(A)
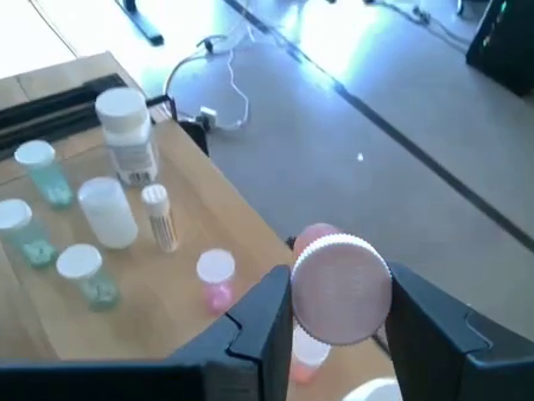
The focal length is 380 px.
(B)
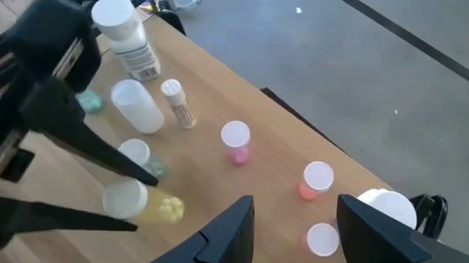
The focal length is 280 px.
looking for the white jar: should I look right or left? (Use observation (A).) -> left
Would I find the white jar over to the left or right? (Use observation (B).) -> left
